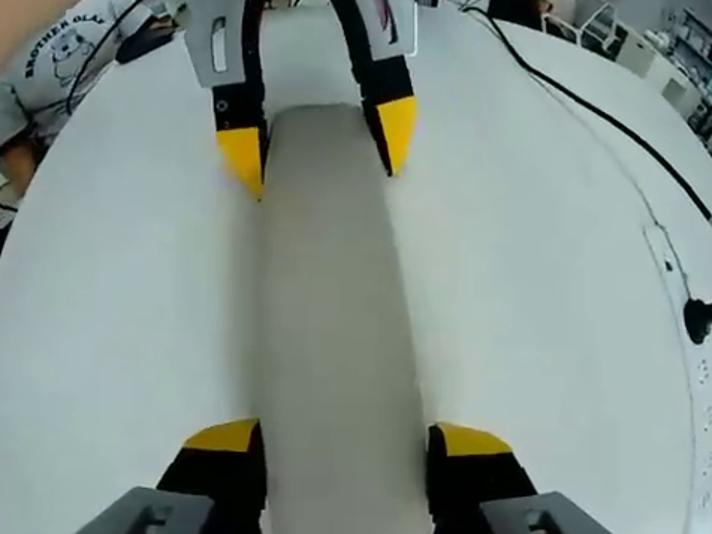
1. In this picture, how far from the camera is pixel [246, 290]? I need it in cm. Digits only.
14.3
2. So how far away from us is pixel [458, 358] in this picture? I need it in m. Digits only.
0.132
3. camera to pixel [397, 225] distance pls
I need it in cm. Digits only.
16.4
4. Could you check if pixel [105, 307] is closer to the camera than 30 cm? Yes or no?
Yes
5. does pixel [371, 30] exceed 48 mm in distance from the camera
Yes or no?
Yes
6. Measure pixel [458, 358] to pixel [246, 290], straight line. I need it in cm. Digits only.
10.3
